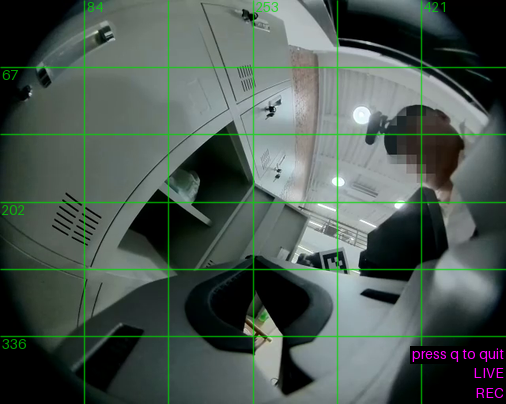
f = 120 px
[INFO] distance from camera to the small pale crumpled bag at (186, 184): 0.35 m
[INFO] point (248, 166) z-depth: 0.40 m
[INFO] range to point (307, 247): 4.27 m
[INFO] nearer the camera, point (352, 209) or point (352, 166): point (352, 166)
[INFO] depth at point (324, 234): 4.31 m
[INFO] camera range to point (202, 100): 0.18 m
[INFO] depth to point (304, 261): 0.22 m
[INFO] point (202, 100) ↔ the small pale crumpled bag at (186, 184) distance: 0.25 m
